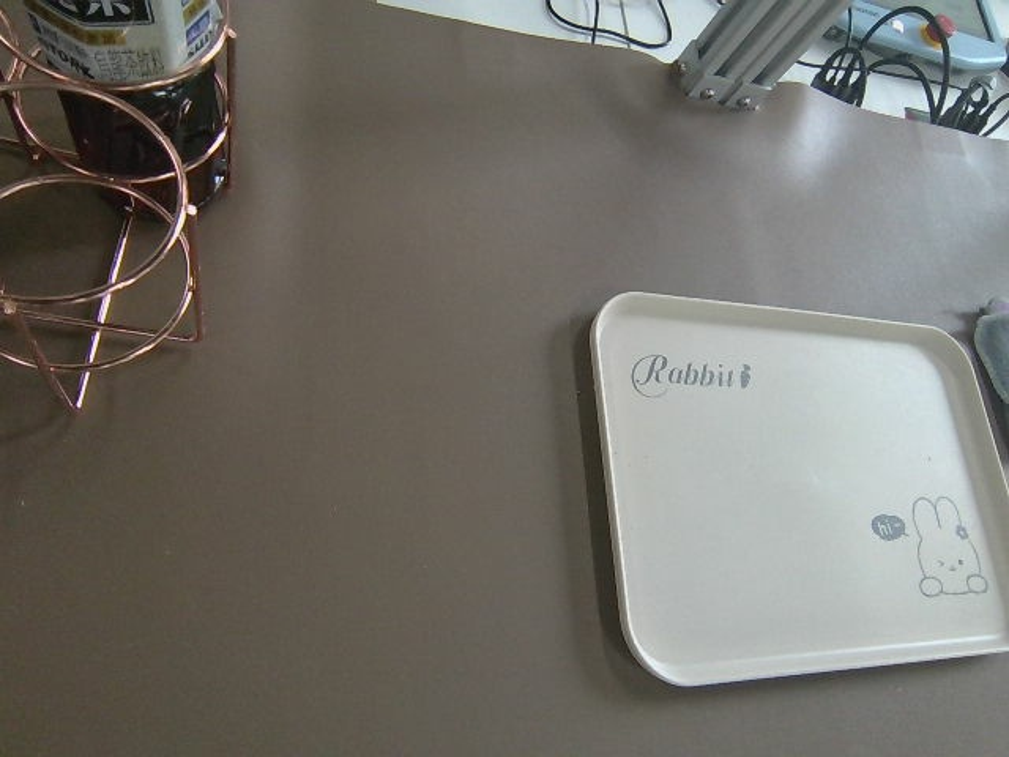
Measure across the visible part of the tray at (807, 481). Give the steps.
Actual size ≈ 22.1 cm
Edges: (788, 311), (826, 669)
Size in the image = √((826 − 788)² + (669 − 311)²) = 360 px
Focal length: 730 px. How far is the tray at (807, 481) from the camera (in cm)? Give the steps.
Depth = focal length × actual size ÷ size in the image = 730 × 22.1 ÷ 360 = 44.8 cm
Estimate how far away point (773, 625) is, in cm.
40.9
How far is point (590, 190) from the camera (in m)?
0.472
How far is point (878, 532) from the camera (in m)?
0.457
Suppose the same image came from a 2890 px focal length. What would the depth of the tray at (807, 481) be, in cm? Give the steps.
Depth = focal length × actual size ÷ size in the image = 2890 × 22.1 ÷ 360 = 177.4 cm
